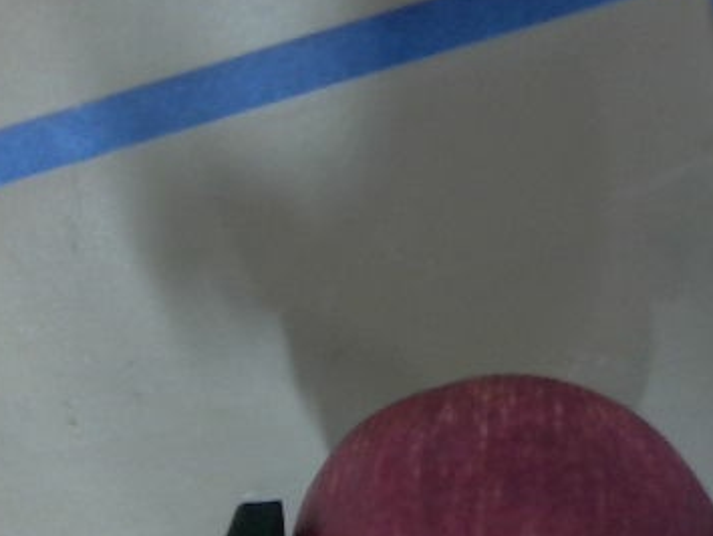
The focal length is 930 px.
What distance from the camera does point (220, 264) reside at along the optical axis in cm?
17.8

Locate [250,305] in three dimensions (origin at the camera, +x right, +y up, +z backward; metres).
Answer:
(-0.020, -0.007, -0.181)

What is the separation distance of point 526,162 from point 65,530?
0.121 m

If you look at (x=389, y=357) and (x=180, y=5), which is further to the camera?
(x=389, y=357)

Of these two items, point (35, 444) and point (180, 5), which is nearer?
point (180, 5)

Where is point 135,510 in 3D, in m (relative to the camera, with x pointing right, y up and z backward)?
(-0.045, -0.049, -0.199)

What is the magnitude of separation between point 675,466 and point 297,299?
0.075 m

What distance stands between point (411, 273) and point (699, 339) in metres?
0.059

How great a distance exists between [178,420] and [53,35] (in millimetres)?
77

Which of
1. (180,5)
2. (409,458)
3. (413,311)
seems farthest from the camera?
(413,311)

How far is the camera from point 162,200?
17.3 centimetres

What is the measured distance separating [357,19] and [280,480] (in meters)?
0.095

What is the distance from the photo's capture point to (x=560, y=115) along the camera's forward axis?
6.50 inches

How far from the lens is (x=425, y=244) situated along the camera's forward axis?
0.175m

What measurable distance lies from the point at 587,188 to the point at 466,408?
0.053 meters

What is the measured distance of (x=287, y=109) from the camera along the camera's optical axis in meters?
0.166

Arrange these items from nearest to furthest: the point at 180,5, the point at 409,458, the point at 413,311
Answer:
the point at 409,458, the point at 180,5, the point at 413,311

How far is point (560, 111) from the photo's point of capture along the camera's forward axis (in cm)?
16.5

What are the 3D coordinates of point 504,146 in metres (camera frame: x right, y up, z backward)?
(0.027, 0.022, -0.168)

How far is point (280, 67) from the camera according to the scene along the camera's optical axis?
164 mm

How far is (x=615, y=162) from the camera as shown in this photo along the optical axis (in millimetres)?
168

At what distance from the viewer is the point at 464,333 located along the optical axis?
0.598 feet
